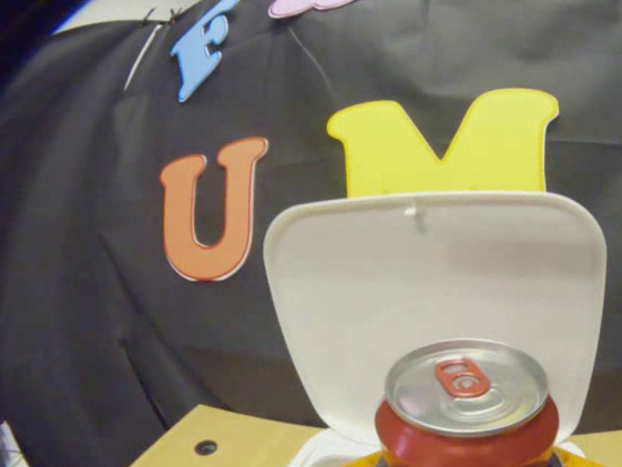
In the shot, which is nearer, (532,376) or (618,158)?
(532,376)

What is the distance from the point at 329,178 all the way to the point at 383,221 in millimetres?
412

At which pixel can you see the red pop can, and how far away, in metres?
[467, 443], 0.072 metres

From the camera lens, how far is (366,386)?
214mm

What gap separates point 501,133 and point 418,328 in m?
0.39

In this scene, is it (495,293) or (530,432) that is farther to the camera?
(495,293)

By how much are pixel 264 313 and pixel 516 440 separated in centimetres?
61.2

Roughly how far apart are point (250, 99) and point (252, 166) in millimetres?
171

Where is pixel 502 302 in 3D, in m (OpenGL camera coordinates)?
(0.098, -0.040, -0.160)

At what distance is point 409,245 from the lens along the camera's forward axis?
0.590ft

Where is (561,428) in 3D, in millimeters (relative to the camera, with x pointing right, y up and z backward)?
(150, -143, -151)

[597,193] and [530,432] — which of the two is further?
[597,193]

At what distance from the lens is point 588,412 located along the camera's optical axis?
37.2 cm

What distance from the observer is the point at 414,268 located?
181 mm

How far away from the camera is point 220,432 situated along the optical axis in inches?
26.52

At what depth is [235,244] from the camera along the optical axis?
68.4cm

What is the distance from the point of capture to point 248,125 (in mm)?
681

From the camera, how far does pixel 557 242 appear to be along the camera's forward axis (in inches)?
5.49

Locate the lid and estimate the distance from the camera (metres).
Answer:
[437, 277], 0.176 metres
